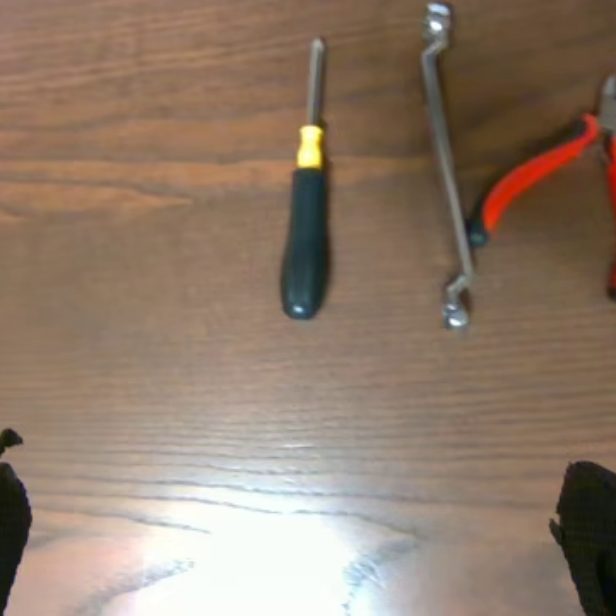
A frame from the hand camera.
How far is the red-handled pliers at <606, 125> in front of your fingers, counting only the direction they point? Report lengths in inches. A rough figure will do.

8 inches.

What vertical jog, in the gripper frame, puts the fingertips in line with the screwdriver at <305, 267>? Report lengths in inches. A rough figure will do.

The up/down move of the end effector in its own frame that lines it up with the screwdriver at <305, 267> is 1 inch down.

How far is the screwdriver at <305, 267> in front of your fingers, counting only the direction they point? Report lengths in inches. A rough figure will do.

7 inches.

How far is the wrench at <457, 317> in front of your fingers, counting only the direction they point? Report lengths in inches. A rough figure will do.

7 inches.

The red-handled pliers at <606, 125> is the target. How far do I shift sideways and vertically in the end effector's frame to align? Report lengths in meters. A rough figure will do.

Move the gripper 0.15 meters right and 0.04 meters up.

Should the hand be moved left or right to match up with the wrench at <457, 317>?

Right, as far as I can tell.

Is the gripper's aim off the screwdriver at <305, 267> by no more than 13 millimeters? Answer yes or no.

No.

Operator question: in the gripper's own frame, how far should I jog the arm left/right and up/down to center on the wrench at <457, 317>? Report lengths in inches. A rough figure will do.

The sideways and vertical offset from the gripper's axis to the wrench at <457, 317> is 3 inches right and 2 inches down.

